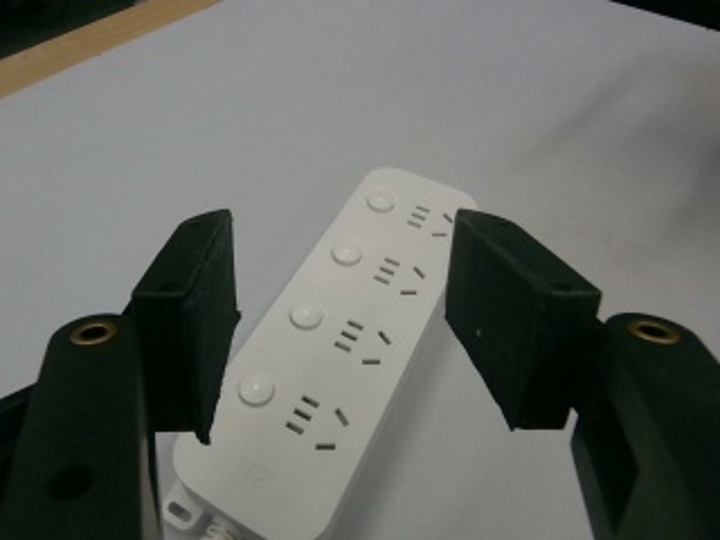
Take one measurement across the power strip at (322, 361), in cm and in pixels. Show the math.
Real span ≈ 6.8 cm
Edges: (256, 328), (390, 396)
Apparent span = √((390 − 256)² + (396 − 328)²) = 150 px
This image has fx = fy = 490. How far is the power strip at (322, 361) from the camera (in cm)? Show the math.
Distance = focal length × real span / apparent span = 490 × 6.8 / 150 = 22.2 cm
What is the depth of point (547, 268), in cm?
8.4
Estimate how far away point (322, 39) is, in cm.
45.4
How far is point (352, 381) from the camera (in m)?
0.21
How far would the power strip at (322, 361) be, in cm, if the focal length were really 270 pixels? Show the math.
Distance = focal length × real span / apparent span = 270 × 6.8 / 150 = 12.2 cm
